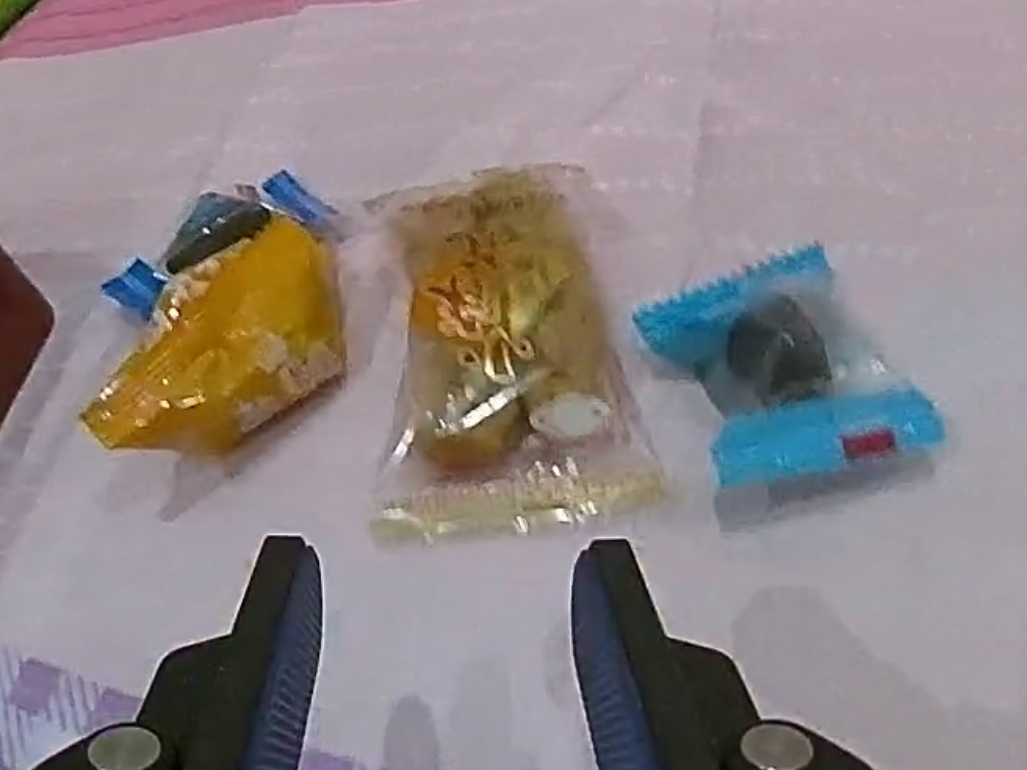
<question>Measured horizontally, which side edge of the photo is a longer distance from the yellow-wrapped snack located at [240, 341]: right or left?</question>
<answer>right</answer>
<question>Would the right arm have the shorter reach to the yellow-wrapped snack, if arms stood at the photo's left and right edges?</question>
<answer>no</answer>
